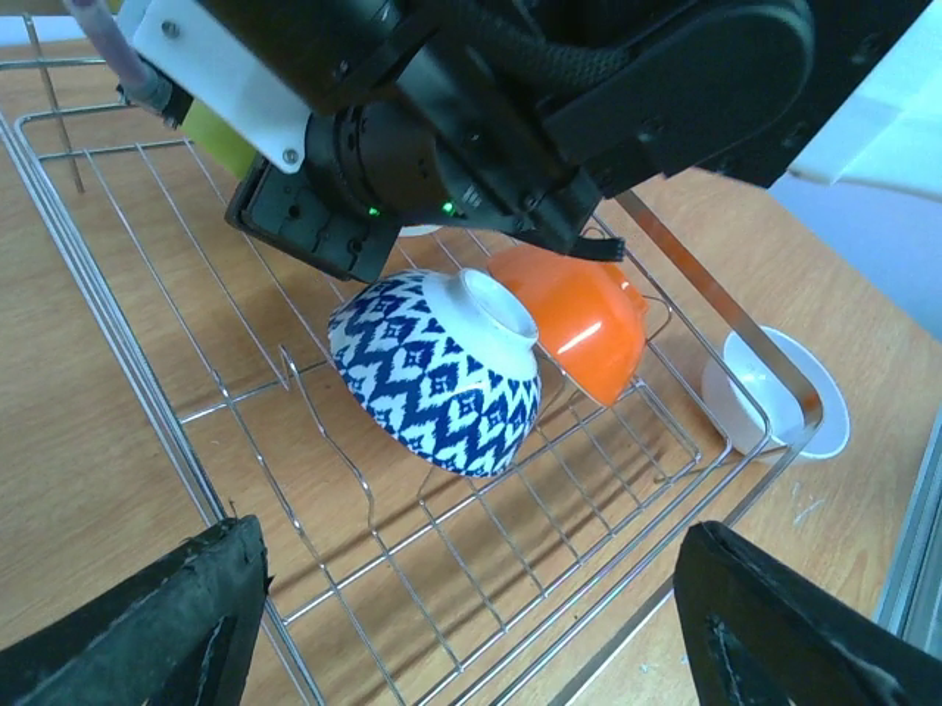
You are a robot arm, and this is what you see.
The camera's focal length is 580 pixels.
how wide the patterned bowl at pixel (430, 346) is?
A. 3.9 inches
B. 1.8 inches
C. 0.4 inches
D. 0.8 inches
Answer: A
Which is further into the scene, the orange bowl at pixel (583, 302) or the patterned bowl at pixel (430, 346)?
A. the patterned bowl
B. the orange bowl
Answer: B
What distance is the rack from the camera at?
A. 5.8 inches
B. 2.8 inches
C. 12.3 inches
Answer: C
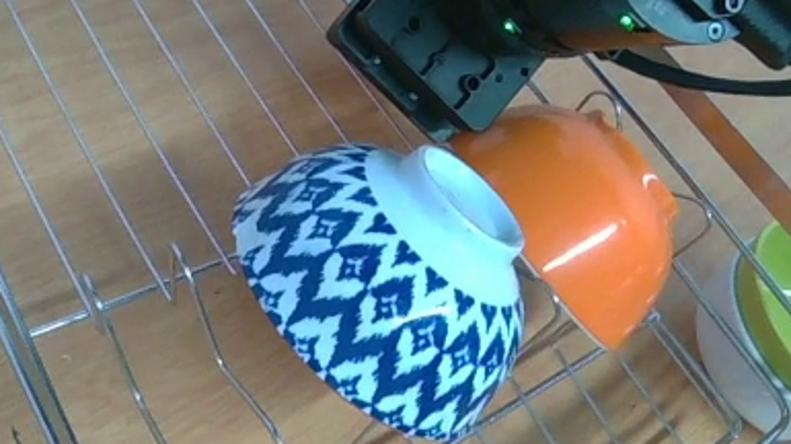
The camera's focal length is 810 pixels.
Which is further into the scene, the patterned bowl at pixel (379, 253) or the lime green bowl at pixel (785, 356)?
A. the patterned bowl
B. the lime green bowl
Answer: B
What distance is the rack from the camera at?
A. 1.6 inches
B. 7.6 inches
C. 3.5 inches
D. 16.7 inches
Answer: D
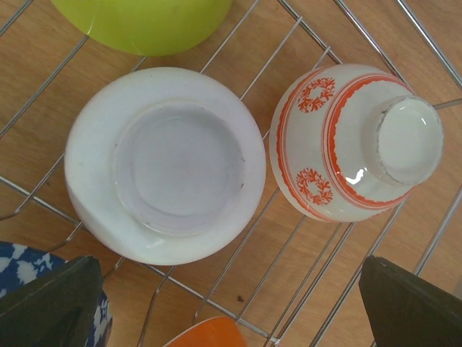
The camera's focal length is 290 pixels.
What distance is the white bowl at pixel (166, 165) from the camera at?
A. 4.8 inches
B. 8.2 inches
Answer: A
